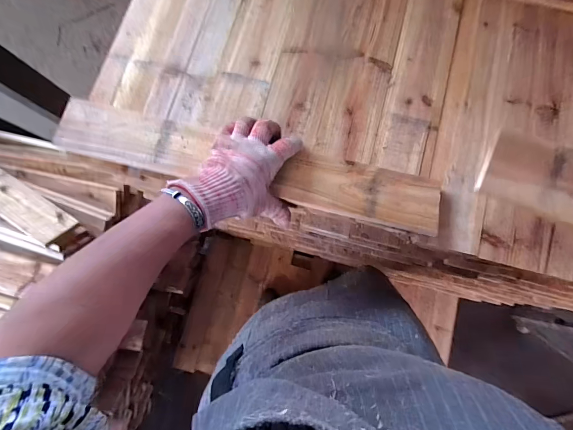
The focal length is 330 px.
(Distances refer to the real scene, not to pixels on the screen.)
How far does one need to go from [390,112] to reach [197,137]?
0.885 feet

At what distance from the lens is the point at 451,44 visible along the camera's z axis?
18.48 inches

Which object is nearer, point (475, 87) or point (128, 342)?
point (475, 87)

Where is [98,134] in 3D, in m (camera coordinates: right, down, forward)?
(-0.247, -0.107, 0.448)

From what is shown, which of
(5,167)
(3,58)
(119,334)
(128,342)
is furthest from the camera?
(128,342)

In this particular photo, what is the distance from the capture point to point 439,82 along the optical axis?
45.8 centimetres

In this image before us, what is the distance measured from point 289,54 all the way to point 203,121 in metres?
0.16

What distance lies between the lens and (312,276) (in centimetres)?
126.1

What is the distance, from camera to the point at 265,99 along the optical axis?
1.534 feet

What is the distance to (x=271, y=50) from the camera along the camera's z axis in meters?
0.48

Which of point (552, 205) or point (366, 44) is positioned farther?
point (366, 44)

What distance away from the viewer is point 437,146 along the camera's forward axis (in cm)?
44.1

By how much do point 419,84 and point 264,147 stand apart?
25.3 cm

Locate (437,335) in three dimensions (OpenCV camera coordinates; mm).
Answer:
(571, 453, 1187)

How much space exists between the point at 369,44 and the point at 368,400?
462 millimetres

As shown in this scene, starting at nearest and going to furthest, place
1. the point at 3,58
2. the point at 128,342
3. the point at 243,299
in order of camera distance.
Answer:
the point at 3,58
the point at 128,342
the point at 243,299

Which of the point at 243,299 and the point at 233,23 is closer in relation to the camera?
the point at 233,23

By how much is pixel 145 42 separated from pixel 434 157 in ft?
1.48

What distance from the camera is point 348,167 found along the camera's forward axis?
424 millimetres

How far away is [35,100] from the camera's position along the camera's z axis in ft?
1.88

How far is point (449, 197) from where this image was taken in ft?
1.39

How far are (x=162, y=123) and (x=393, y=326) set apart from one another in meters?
0.42

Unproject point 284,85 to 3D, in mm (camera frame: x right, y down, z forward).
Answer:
(-1, -187, 471)
